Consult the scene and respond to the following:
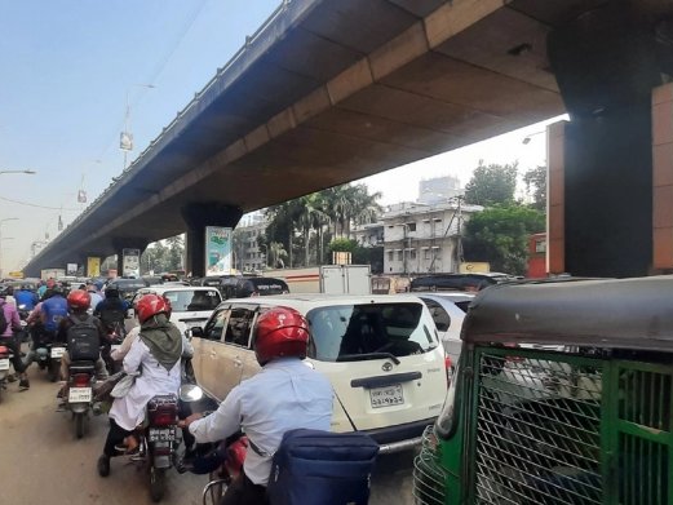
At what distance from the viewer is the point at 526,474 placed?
2.05m

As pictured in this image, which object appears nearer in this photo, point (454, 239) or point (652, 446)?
point (652, 446)

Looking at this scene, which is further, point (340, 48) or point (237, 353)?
point (340, 48)

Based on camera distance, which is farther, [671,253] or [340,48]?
[340,48]

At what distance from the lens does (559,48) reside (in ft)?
32.0

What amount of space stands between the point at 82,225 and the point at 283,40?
1730 inches

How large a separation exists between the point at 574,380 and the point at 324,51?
460 inches

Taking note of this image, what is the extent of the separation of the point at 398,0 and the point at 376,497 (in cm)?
848

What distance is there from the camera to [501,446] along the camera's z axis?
7.24 ft

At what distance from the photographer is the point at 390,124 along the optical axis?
15659mm

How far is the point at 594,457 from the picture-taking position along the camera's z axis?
6.01ft

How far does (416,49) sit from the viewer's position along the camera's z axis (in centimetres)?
1100

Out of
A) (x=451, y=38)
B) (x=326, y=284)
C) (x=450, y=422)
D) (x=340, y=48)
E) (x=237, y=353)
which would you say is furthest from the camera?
(x=326, y=284)

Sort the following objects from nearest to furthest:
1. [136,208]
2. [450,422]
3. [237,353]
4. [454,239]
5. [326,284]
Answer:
[450,422] < [237,353] < [326,284] < [136,208] < [454,239]

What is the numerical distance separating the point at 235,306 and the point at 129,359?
1.51 meters

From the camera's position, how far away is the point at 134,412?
4713 millimetres

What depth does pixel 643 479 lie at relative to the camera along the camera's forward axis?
166 centimetres

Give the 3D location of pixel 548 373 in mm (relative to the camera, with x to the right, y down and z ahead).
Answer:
(754, 432, 2062)

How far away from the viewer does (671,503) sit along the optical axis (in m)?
1.57

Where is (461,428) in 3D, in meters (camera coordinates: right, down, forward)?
(0.51, 0.72, 2.37)

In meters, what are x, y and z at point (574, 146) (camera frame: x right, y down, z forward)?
(4.12, -1.84, 10.03)

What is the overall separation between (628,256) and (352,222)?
59.2m

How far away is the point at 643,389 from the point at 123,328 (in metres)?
9.27
